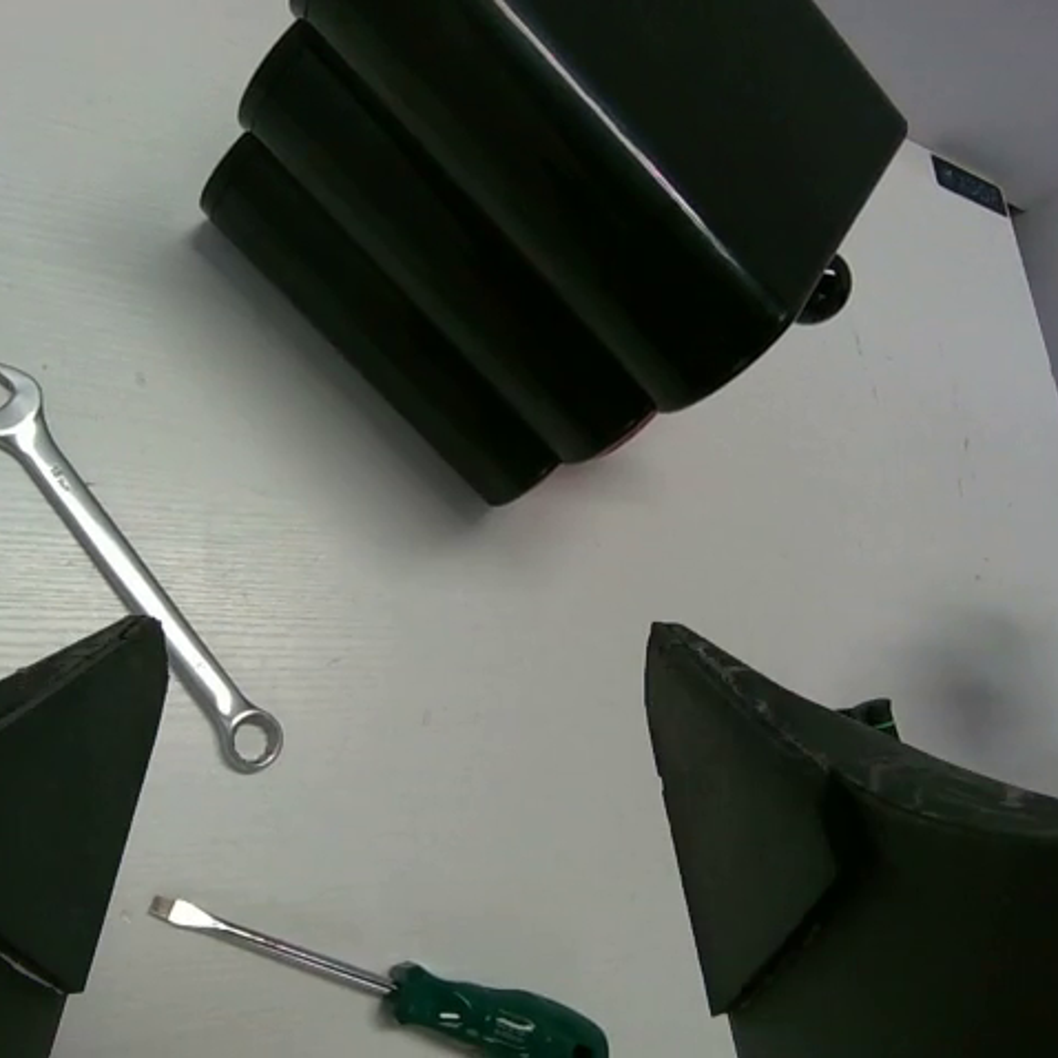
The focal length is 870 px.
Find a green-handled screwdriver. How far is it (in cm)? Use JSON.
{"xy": [510, 1023], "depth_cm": 34.1}
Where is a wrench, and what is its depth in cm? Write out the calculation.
Position in the image: (14, 430)
Edges: (2, 407), (278, 756)
Size in the image = √((278 − 2)² + (756 − 407)²) = 445 px
Real size ≈ 17.3 cm
Distance from the camera = focal length × real size / size in the image = 870 × 17.3 / 445 = 33.8 cm
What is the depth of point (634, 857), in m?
0.418
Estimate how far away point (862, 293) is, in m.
0.647
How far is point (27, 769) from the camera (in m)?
0.101
